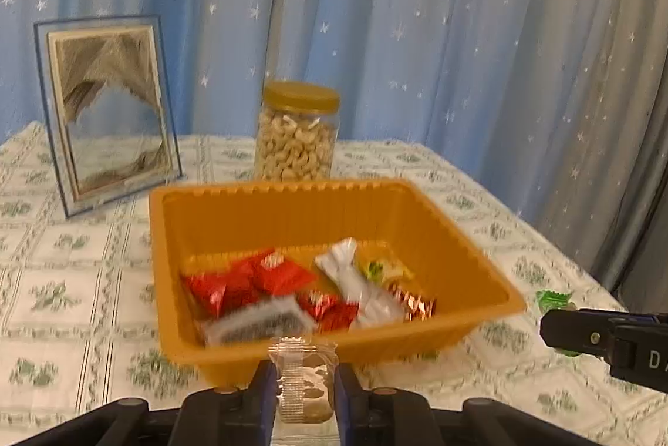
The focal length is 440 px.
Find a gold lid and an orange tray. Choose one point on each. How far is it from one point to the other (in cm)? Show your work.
Gold lid: pixel (284, 96), depth ≈ 46.7 cm
Orange tray: pixel (202, 225), depth ≈ 40.3 cm
Offset across the image ≈ 16.9 cm
Depth offset = 46.7 − 40.3 = 6.4 cm
Distance = √(offset across the image² + depth offset²) = √(16.9² + 6.4²) = 18.1 cm
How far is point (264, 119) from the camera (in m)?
0.495
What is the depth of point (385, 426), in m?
0.092
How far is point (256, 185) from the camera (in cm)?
40.9
